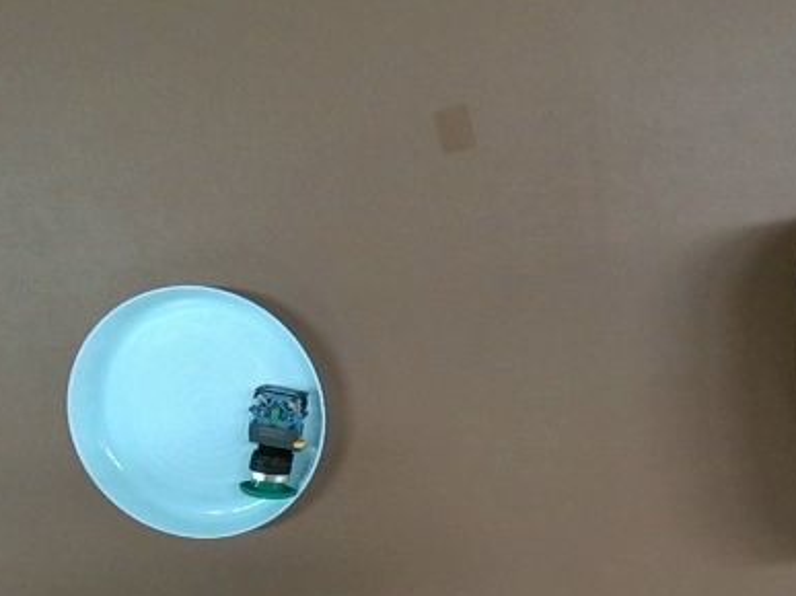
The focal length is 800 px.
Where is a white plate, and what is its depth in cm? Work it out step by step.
Pixel: (167, 375)
Edges: (68, 412), (323, 412)
Apparent size = 323 − 68 = 255 px
Actual size ≈ 18.4 cm
Distance = focal length × actual size ÷ apparent size = 800 × 18.4 ÷ 255 = 57.7 cm
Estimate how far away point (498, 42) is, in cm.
54.7
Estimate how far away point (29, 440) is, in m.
0.59
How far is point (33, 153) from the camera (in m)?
0.56
